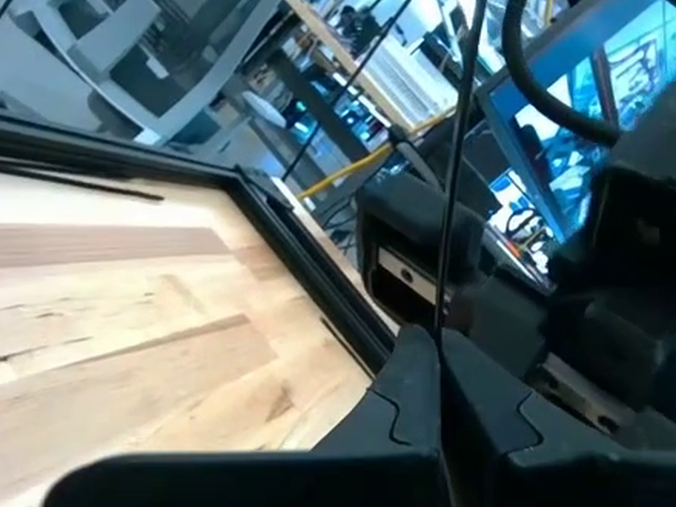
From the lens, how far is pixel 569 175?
3.187 feet

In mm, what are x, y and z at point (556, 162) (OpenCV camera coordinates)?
(422, -177, 923)

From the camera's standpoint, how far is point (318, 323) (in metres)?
0.475

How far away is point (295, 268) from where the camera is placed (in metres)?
0.514

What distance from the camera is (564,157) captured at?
0.922 m

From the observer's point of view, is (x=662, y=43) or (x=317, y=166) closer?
(x=662, y=43)

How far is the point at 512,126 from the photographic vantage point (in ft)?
2.663

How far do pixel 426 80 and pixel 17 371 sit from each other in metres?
2.110

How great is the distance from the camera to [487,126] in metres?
0.804

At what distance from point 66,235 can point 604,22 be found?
0.764 m

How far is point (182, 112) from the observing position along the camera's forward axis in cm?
144.7

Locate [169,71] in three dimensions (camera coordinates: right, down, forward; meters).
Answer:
(-0.456, -0.499, 1.428)

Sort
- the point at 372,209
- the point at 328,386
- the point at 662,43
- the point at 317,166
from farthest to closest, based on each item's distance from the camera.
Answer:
the point at 317,166, the point at 662,43, the point at 328,386, the point at 372,209

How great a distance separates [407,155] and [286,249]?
426 mm

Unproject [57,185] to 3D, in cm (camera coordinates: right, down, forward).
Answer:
(-17.6, -4.3, 33.5)

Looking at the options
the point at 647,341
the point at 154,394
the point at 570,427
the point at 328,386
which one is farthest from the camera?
the point at 328,386

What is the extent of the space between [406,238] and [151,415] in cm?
16.7

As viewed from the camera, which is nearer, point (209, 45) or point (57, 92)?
point (209, 45)

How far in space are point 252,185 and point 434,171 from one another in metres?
0.410

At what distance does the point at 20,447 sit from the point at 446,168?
760mm

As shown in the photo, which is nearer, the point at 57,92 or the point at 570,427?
the point at 570,427

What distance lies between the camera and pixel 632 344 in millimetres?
129

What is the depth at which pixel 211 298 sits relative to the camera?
0.373 metres
